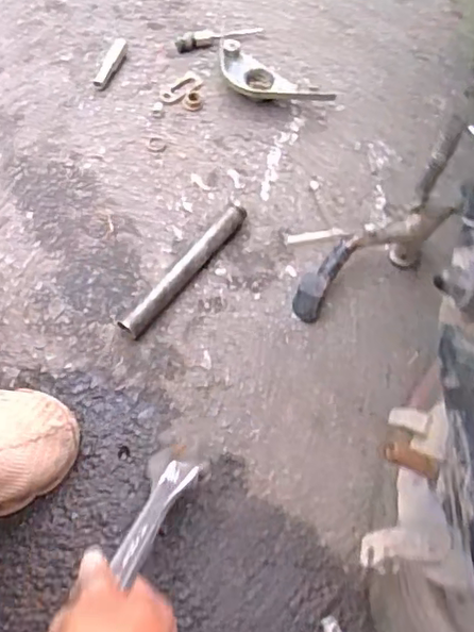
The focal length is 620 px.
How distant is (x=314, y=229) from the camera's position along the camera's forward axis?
73.4 cm

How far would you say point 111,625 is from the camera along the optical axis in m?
0.360

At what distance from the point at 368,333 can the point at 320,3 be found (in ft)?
1.652

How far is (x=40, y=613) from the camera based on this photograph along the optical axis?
554 mm

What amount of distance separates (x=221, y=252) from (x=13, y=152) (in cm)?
29.5

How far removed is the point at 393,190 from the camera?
2.512ft

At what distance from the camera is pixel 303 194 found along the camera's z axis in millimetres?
754

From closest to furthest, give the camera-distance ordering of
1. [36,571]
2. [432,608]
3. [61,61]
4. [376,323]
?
[432,608]
[36,571]
[376,323]
[61,61]

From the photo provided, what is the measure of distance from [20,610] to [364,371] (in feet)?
1.302

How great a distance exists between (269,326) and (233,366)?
0.200 feet

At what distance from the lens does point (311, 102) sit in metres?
0.798

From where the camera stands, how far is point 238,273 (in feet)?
2.308

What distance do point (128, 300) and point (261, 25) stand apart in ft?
1.545

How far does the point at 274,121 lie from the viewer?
79.5cm

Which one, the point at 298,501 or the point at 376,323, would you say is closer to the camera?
the point at 298,501

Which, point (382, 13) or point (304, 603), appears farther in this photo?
point (382, 13)

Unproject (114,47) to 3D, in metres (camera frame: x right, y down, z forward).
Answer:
(-0.168, -0.371, 0.805)

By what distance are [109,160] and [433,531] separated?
528 millimetres

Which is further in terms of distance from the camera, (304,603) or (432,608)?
(304,603)

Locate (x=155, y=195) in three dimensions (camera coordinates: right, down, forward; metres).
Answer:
(-0.100, -0.148, 0.733)

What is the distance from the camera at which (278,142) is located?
0.784m

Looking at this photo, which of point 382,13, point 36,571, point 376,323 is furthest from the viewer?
point 382,13

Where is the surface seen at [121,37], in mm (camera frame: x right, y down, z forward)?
(-160, -390, 816)
